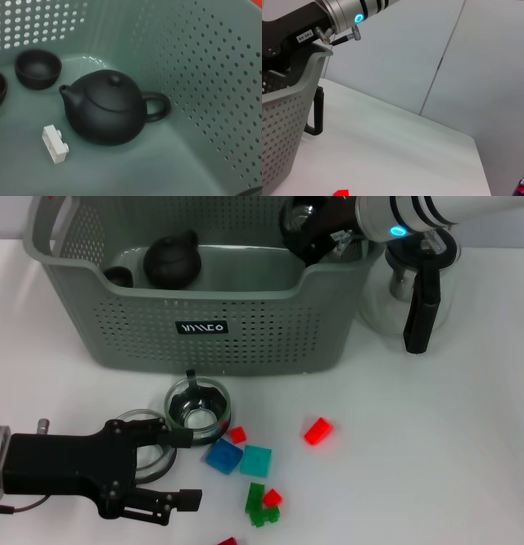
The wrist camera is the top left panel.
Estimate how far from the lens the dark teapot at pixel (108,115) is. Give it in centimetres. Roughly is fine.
The camera is 36 cm from the dark teapot at pixel (108,115).

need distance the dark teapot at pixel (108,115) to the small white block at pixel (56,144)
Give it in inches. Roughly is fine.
About 2 in apart.

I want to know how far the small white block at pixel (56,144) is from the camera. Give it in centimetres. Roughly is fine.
Estimated at 35 cm.

